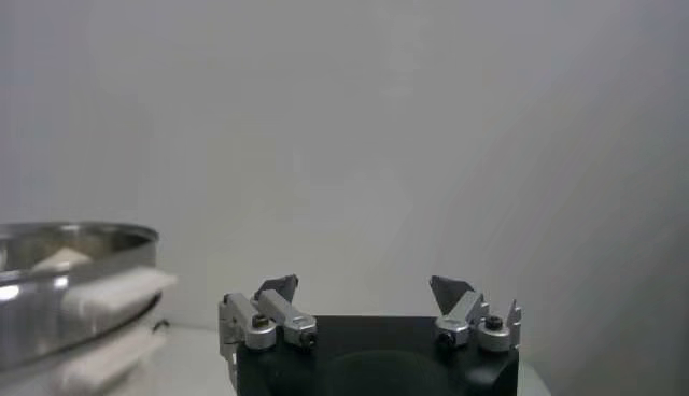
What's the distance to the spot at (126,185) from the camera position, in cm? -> Approximately 66.8 centimetres
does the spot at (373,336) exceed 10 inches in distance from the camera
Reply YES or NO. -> NO
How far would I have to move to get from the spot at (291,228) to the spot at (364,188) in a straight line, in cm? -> Approximately 14.7 centimetres
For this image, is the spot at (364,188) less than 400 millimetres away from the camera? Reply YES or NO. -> NO
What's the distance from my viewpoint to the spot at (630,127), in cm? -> Approximately 55.6 centimetres
